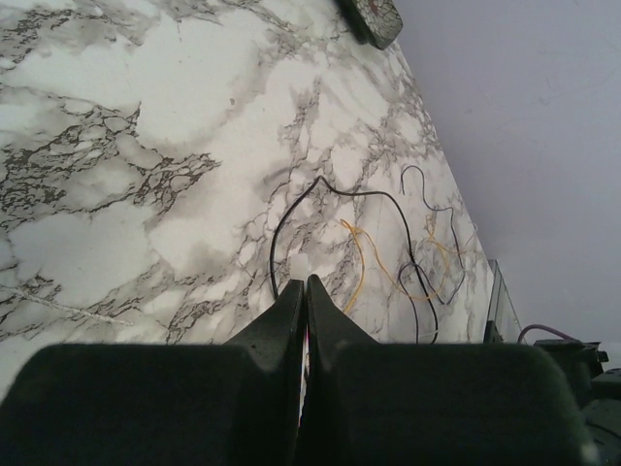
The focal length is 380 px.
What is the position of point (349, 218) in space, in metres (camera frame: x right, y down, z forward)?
(0.037, -0.015, 0.360)

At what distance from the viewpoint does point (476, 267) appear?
67.3cm

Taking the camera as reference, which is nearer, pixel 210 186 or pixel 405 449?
pixel 405 449

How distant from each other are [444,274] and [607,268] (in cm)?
44.0

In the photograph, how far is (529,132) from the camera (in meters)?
0.71

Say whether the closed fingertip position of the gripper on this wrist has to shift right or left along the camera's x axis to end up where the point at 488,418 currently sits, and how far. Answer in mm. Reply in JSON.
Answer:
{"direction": "right", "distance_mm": 20}

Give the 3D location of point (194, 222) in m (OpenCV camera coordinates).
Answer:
(-0.066, -0.007, 0.217)

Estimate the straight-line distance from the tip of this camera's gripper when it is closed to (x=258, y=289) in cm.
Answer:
9.8

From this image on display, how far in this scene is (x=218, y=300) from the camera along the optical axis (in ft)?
0.71

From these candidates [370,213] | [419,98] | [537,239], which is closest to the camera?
[370,213]

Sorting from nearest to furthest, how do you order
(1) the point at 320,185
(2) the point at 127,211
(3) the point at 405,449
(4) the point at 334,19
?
(3) the point at 405,449
(2) the point at 127,211
(1) the point at 320,185
(4) the point at 334,19

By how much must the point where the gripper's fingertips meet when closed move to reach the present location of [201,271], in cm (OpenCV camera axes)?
(-5.4, 0.3, 6.2)

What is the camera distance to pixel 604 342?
2.577 ft

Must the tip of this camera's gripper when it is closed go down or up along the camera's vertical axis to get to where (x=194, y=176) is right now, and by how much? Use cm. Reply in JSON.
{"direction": "up", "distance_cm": 5.2}

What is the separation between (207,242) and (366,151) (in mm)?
262

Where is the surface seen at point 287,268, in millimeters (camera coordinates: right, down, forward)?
(-16, 24, 270)

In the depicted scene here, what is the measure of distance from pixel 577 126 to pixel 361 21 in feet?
1.48

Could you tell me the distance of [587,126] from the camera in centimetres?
66.1

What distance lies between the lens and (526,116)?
69.9cm

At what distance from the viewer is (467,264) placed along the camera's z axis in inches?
24.68

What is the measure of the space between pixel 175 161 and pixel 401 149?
380 millimetres

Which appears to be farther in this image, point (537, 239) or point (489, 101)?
point (537, 239)

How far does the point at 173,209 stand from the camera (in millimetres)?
208

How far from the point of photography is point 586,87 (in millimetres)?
643

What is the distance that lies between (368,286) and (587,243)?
0.62 meters

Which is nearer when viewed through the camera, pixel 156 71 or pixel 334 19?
pixel 156 71

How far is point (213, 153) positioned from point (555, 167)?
0.70m
